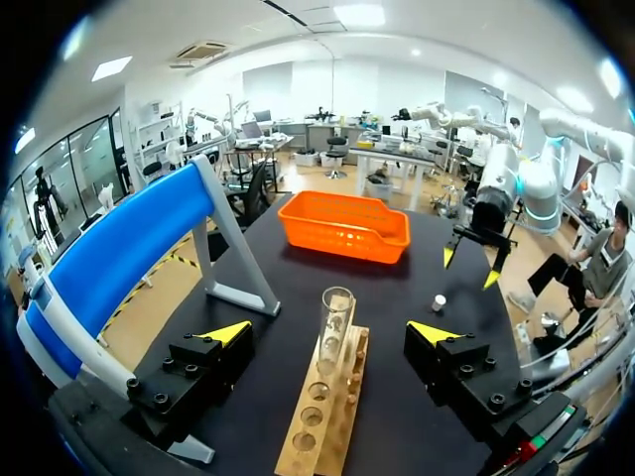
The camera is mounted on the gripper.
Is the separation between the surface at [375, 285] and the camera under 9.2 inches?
No
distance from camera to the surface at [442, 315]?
Relative to the camera, the surface at [442, 315] sits at a depth of 13.7 inches.
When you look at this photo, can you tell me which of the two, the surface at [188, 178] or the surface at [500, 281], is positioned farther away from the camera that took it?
Of the surface at [188, 178] and the surface at [500, 281], the one farther from the camera is the surface at [500, 281].
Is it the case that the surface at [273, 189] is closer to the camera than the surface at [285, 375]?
No
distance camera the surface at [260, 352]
By my estimate, the surface at [260, 352] is 11.6 inches from the camera.
